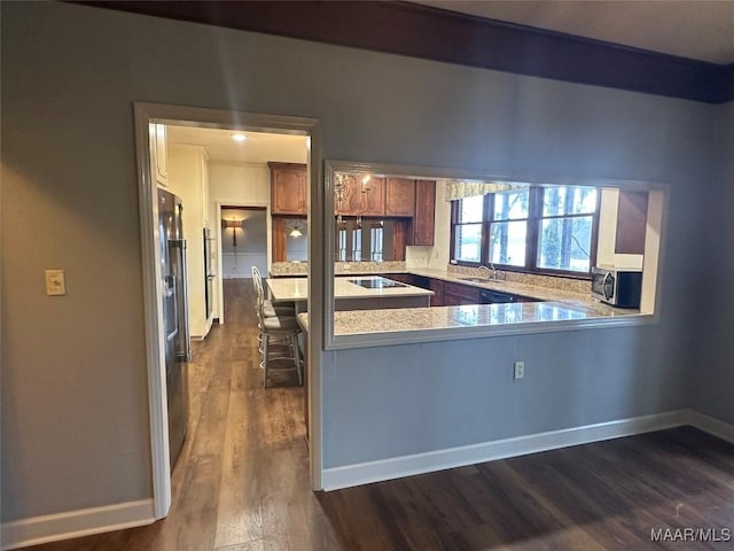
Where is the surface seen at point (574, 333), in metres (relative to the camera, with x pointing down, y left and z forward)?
(0.41, -1.46, 2.78)

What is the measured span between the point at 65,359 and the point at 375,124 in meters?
1.96

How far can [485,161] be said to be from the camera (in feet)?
7.98

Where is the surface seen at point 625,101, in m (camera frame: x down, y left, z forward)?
(-1.19, -1.77, 2.70)

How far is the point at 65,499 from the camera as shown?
6.31ft

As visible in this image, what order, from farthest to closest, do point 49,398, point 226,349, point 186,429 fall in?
point 226,349, point 186,429, point 49,398

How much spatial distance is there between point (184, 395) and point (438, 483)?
186cm

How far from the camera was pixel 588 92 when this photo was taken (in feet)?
8.52

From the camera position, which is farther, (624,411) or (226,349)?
(226,349)

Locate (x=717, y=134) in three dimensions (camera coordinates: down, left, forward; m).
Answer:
(-1.05, -2.61, 2.93)

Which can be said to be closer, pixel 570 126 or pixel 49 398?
pixel 49 398

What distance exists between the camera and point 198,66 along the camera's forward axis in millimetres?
1891

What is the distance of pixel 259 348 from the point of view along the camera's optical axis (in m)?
5.10

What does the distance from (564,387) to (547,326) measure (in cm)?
48

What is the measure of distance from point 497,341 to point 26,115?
2.75 m

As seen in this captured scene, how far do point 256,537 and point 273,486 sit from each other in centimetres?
40

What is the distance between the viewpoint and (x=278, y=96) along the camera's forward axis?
201 cm

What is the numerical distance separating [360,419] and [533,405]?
49.0 inches

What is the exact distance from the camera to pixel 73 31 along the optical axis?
174cm

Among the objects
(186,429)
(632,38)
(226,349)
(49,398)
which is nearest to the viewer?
(49,398)

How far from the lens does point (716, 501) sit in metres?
2.21

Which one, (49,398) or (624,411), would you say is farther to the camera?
(624,411)

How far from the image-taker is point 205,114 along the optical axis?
1909mm
